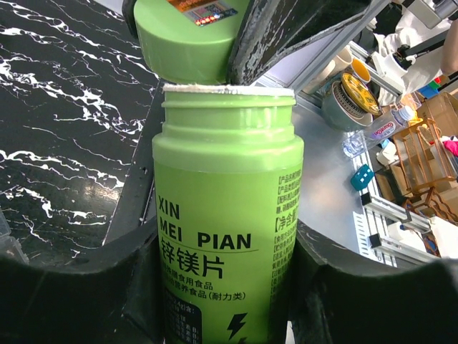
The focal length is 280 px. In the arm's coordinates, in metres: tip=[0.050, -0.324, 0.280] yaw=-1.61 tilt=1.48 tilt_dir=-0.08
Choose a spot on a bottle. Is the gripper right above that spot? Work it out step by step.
Bottle: pixel (227, 150)
Going straight down, the gripper lands at: (122, 296)
Error right in the picture ≈ -0.037 m, after correcting for the viewing angle (in raw pixels, the point is right of the landing spot)
Error up in the picture ≈ -0.024 m, after correcting for the viewing angle (in raw pixels, the point is above the landing spot)
Picture right, in the arm's axes = (cos(yaw), sin(yaw)) = (cos(-1.61), sin(-1.61)) = (-0.039, -0.999)
Picture up, in the arm's axes = (-sin(yaw), cos(yaw)) = (0.999, -0.039)
Move = error right × picture right + error up × picture up = -0.037 × (-0.039, -0.999) + (-0.024) × (0.999, -0.039) = (-0.023, 0.038) m
Goal = tip + move = (0.050, -0.324) + (-0.023, 0.038) = (0.027, -0.286) m
Length of the move = √((-0.023)² + 0.038²) = 0.044 m
Lined up (within 0.02 m)? 0.044 ≥ 0.02, so no
